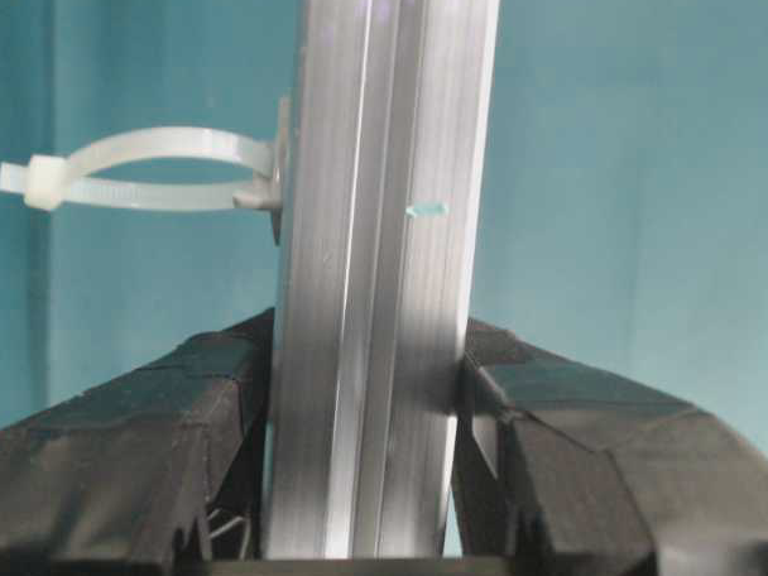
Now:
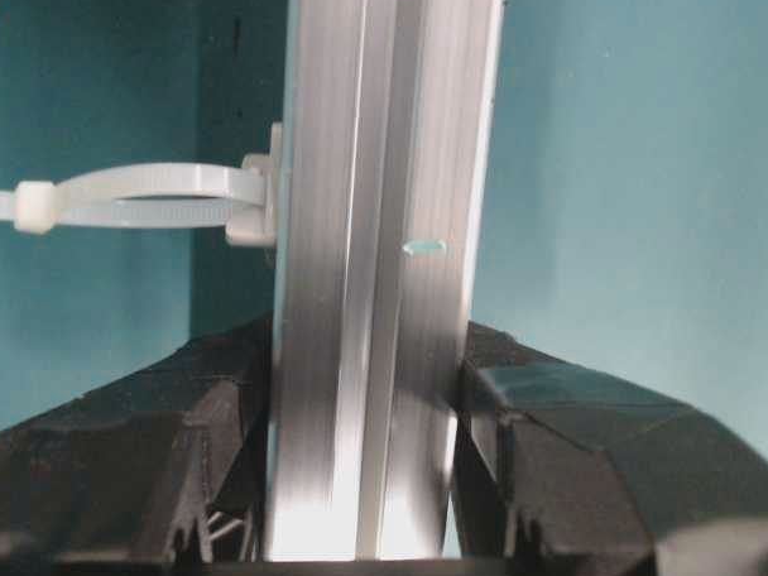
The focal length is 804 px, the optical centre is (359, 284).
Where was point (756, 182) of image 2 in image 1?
[513, 164]
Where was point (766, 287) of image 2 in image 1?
[519, 207]
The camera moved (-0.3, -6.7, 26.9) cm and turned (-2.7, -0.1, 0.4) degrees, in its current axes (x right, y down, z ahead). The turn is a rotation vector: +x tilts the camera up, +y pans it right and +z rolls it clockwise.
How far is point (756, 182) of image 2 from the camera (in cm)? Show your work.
In image 1: (513, 164)
Lens distortion: small
With the camera's turn undone = (513, 164) rotated by (2.7, 0.1, -0.4) degrees = (515, 124)
Disparity in x = 515 - 756 = -241 px
Pixels from centre = 515 - 359 = 156 px
Depth = (focal length * move right - pixels from centre * move ahead) / disparity = (804 * (-0.3) - 156 * 26.9) / (-241) = (-241.2 - 4196.4) / (-241) = -4437.6 / (-241) = 18.4 cm
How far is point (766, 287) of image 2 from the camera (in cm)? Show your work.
In image 1: (519, 207)
Lens distortion: small
With the camera's turn undone = (519, 207) rotated by (2.7, 0.1, -0.4) degrees = (521, 167)
Disparity in x = 521 - 766 = -245 px
Pixels from centre = 521 - 359 = 162 px
Depth = (focal length * move right - pixels from centre * move ahead) / disparity = (804 * (-0.3) - 162 * 26.9) / (-245) = (-241.2 - 4357.8) / (-245) = -4599 / (-245) = 18.8 cm
